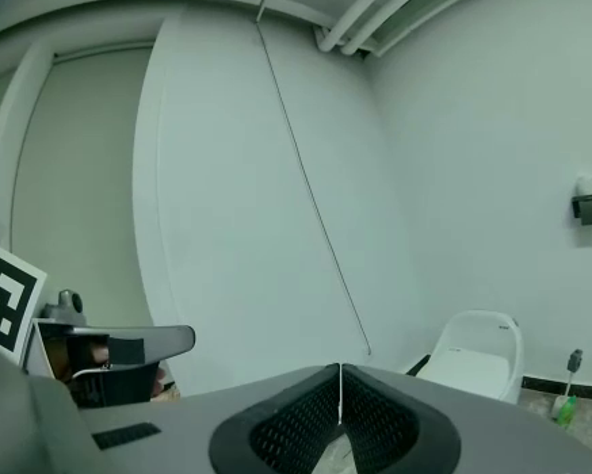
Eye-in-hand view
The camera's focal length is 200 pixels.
> Tell me the distance from the viewpoint to the toilet near (x=480, y=351). No need to be exact.
621mm
> what is distance between the toilet near (x=480, y=351) and the surface at (x=247, y=119)
No need to be exact.
1588mm
> What depth would a depth sensor at the camera report for the surface at (x=264, y=312)? No need to be exact.
834mm
> Which of the surface at (x=504, y=289) and the surface at (x=427, y=320) is at the front, depth-wise?
the surface at (x=504, y=289)
> camera to the surface at (x=247, y=119) distance pls
No need to be exact.
967mm
> Is the distance from the camera to the surface at (x=163, y=289) smaller than the distance from the camera to the surface at (x=316, y=175)? Return a boolean.
true
> is the camera less than 520mm away from the surface at (x=287, y=142)
Return a boolean.
false
> Please determine how far apart the surface at (x=316, y=175) and the surface at (x=163, y=289) are. No need to be exact.
855mm
